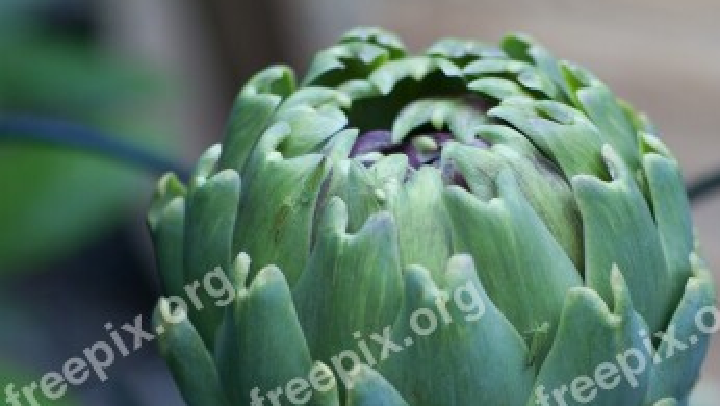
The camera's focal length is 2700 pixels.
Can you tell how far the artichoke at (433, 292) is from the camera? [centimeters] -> It's about 44.9 centimeters away.
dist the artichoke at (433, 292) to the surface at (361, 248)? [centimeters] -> Somewhere around 1.4 centimeters.
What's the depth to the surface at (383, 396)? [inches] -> Close to 17.9 inches.
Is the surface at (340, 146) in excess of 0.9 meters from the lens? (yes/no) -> No.
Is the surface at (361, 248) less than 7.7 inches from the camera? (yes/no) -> No.
